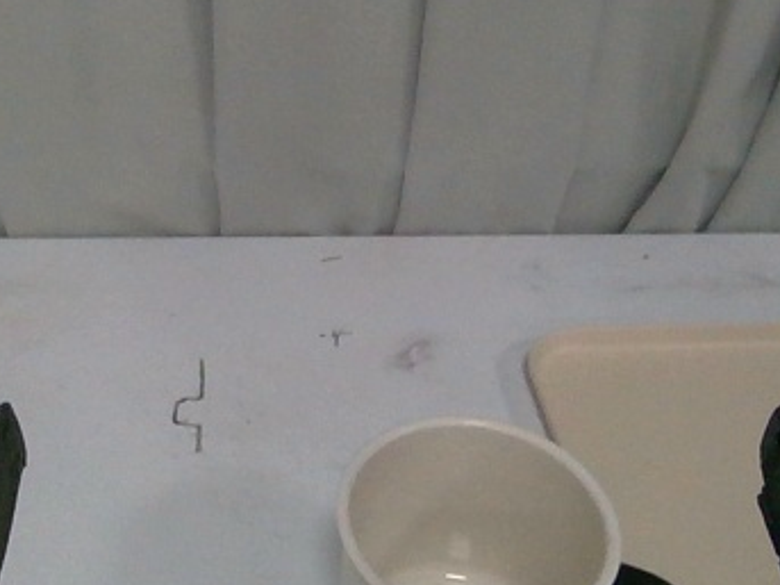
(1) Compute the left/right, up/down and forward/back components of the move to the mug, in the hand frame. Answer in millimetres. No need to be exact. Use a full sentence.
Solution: The TCP reaches the mug after a tool-frame translation of 71 millimeters to the right, 233 millimeters down and 183 millimeters forward.
